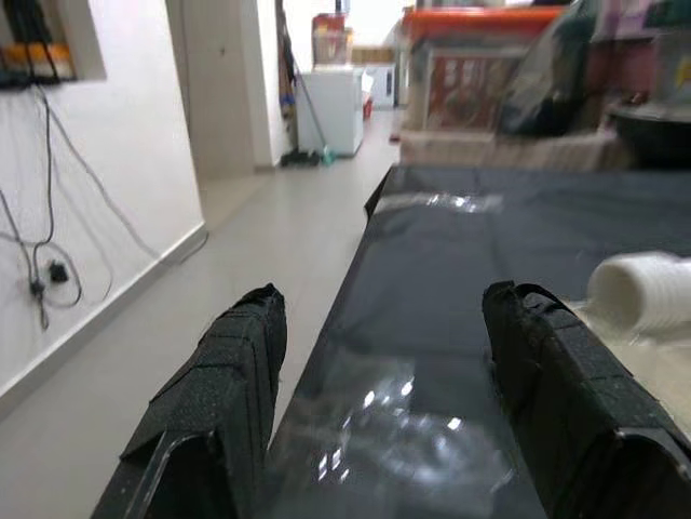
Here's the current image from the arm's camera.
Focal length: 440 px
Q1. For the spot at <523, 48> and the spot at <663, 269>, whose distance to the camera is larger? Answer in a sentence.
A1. Of the two, the spot at <523, 48> and the spot at <663, 269>, the farther is the spot at <523, 48>.

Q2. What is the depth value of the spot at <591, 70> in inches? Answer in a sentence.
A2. The image puts the spot at <591, 70> at a depth of 40.6 in.

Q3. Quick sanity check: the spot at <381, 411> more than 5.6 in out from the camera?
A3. Yes.

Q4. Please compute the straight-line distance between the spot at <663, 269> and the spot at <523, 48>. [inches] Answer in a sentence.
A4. A straight line from the spot at <663, 269> to the spot at <523, 48> would be 35.3 in long.

